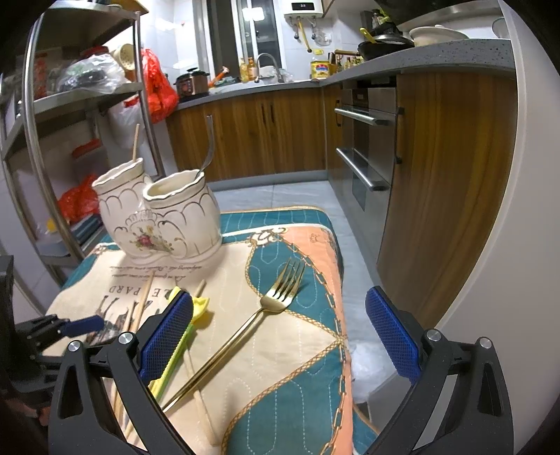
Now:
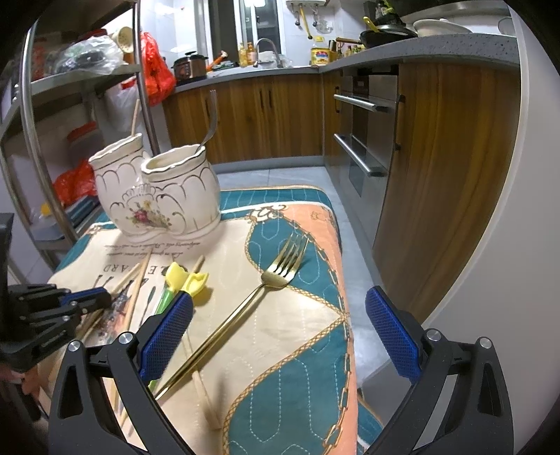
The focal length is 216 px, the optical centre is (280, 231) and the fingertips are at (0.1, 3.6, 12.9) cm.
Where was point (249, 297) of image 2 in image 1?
[248, 321]
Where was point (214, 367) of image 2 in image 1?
[214, 387]
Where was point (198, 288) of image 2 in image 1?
[200, 312]
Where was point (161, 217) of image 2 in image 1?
[163, 242]
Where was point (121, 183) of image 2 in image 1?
[124, 209]
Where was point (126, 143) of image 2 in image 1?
[127, 169]
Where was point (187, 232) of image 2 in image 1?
[188, 256]
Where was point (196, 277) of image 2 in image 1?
[198, 301]
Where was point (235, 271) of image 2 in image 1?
[235, 295]
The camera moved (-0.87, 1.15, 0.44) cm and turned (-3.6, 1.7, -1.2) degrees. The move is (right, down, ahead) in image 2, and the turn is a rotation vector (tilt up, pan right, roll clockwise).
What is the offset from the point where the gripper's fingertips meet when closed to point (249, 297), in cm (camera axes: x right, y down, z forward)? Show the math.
In image 1: (248, 321)
Lens distortion: small
Without the rotation = (248, 321) rotated by (3.6, -1.7, 1.2) degrees = (241, 305)
Shift in x = 241 − 249 = -8 px, too small to triangulate
Depth by eye ≈ 17.5 cm
Right of the camera ≈ -2.6 cm
Down from the camera ≈ 5.5 cm
From the fingertips = (right, down, depth) − fingertips = (-2.6, 5.5, 17.5) − (0.1, 3.6, 12.9) = (-2.7, 1.9, 4.6) cm
Between the fingers? no
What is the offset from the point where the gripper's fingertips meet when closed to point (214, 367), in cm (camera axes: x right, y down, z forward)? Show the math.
In image 1: (214, 387)
Lens distortion: too large to triangulate
Depth by eye ≈ 13.0 cm
Right of the camera ≈ -4.8 cm
Down from the camera ≈ 9.9 cm
From the fingertips = (right, down, depth) − fingertips = (-4.8, 9.9, 13.0) − (0.1, 3.6, 12.9) = (-4.9, 6.3, 0.1) cm
Between the fingers? no
